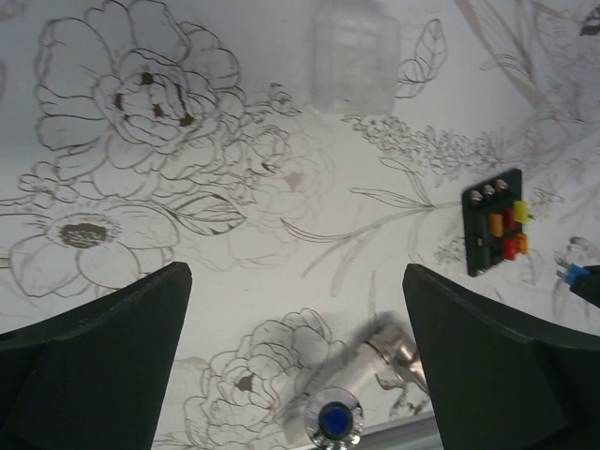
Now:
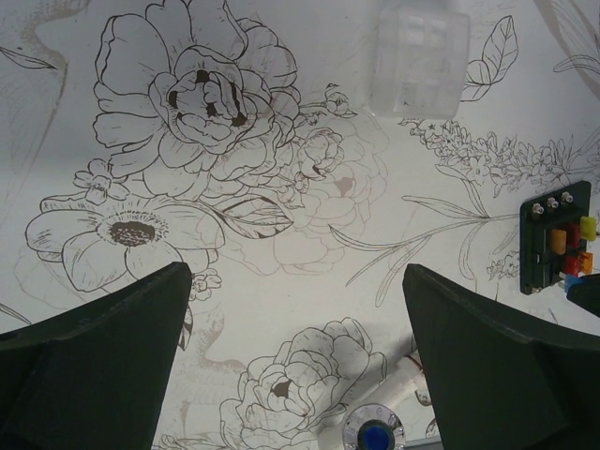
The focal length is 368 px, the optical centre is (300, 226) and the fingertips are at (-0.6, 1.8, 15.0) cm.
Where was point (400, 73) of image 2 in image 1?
[338, 72]
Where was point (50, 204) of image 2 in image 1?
out of view
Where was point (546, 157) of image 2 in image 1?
[480, 147]
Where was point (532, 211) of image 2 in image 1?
[472, 198]
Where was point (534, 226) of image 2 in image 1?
[475, 212]
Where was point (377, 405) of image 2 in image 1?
[336, 388]
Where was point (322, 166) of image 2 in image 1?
[270, 162]
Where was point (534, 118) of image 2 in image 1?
[467, 112]
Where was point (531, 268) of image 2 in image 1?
[474, 252]
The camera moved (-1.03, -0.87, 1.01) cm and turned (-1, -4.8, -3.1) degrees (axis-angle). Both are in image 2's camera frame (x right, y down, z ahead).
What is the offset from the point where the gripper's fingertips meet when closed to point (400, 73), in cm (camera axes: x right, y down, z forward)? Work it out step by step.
In image 1: (338, 72)
Lens distortion: small
With the camera's turn undone = (338, 72) rotated by (1, 4.8, 3.1) degrees = (379, 65)
Disparity in x = 379 - 400 = -21 px
Pixels from centre = 379 - 300 = 79 px
Depth = (focal length * move right - pixels from centre * move ahead) / disparity = (368 * (-1.03) - 79 * 1.01) / (-21) = (-379.04 - 79.79) / (-21) = -458.83 / (-21) = 21.8 cm
Right of the camera = (x - centre x) * depth / focal length = (400 - 300) * 21.8 / 368 = 5.9 cm
Down from the camera = (y - centre y) * depth / focal length = (73 - 226) * 21.8 / 368 = -9.1 cm
Offset = (right, down, depth) - fingertips = (5.9, -9.1, 21.8) - (-0.6, 1.8, 15.0) = (6.5, -10.9, 6.8) cm
Between the fingers? no
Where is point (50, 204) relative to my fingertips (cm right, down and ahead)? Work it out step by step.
In image 1: out of view, so can't triangulate
Depth ~ 18.7 cm
Right of the camera ~ -12.9 cm
Down from the camera ~ -1.1 cm
Offset = (right, down, depth) - fingertips = (-12.9, -1.1, 18.7) - (-0.6, 1.8, 15.0) = (-12.3, -2.9, 3.7) cm
Between the fingers? no
